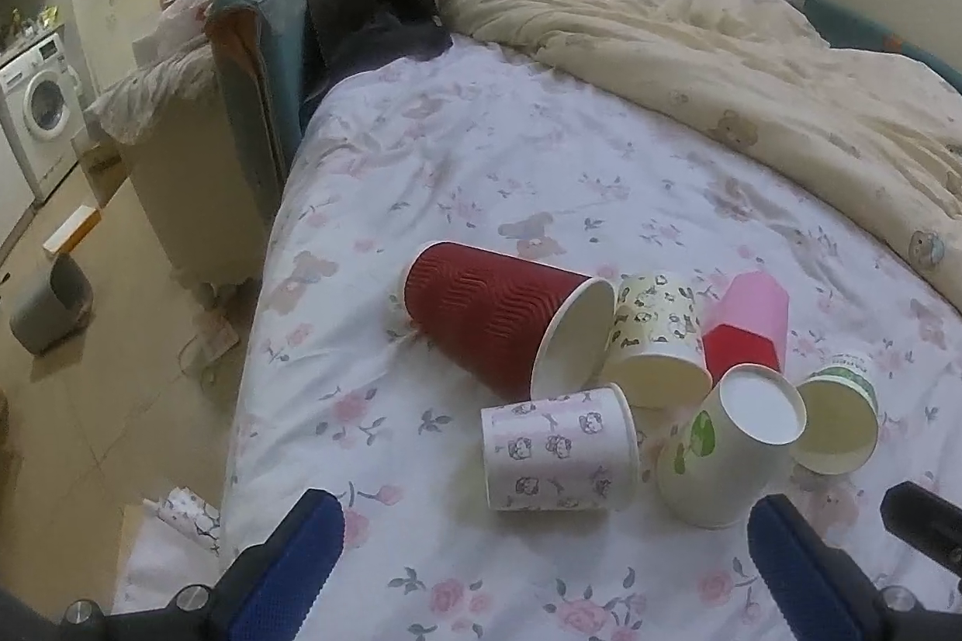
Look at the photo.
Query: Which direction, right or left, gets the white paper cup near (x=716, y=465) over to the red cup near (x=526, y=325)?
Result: Left
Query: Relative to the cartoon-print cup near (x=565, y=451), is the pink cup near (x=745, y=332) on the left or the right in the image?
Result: Right
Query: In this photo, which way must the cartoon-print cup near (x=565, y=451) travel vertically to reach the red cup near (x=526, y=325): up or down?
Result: Up
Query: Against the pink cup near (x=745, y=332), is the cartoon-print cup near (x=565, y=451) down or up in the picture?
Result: Down
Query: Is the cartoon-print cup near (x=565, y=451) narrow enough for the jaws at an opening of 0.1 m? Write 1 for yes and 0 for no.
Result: 1
